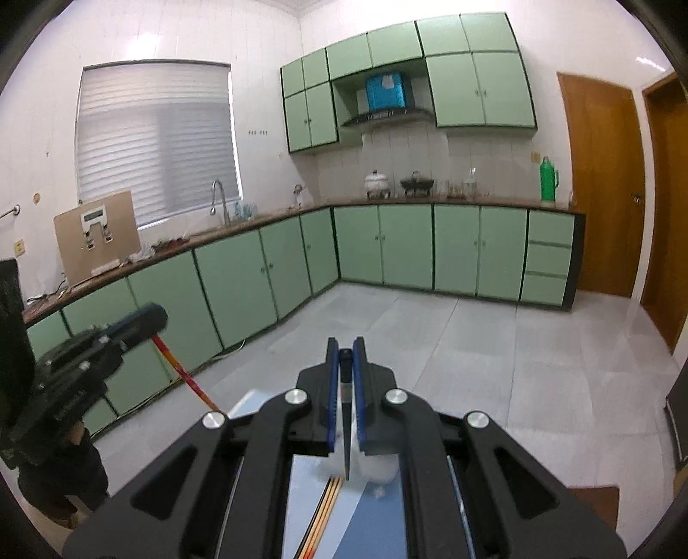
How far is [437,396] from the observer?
3.694ft

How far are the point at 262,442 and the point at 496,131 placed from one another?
2.33m

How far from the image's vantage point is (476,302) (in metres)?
1.91

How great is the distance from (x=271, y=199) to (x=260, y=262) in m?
0.98

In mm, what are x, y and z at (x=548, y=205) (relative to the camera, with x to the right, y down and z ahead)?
(1403, -521, 1361)

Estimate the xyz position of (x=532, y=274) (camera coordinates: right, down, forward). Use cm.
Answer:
(137.8, -5.3, 158.7)

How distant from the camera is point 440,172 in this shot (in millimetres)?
2194

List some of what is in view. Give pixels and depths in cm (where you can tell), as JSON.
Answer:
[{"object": "white holder", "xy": [378, 467], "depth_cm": 32.9}, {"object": "blue mat", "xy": [373, 529]}, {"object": "black chopstick", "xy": [345, 413]}]

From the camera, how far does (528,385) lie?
1.03m

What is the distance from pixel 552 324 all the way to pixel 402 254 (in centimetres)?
134.7

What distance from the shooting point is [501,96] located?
1.29 meters

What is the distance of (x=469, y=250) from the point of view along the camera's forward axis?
1.82 meters

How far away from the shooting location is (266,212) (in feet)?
7.90

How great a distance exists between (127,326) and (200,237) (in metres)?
1.61

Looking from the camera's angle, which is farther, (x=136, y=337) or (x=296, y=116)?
(x=296, y=116)

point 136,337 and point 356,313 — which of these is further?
point 356,313

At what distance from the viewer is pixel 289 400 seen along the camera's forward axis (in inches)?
3.11
